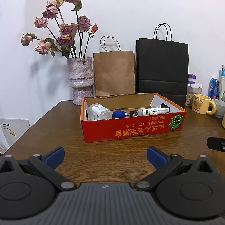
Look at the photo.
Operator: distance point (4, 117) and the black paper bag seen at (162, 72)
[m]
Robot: 1.253 metres
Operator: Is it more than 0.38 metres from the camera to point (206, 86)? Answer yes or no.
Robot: yes
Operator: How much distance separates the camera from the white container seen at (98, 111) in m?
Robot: 0.400 metres
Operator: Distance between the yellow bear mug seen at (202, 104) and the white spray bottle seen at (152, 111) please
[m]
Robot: 0.301 metres
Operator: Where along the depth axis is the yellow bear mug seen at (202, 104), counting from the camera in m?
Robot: 0.507 metres
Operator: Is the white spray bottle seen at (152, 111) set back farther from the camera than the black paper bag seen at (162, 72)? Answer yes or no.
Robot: no
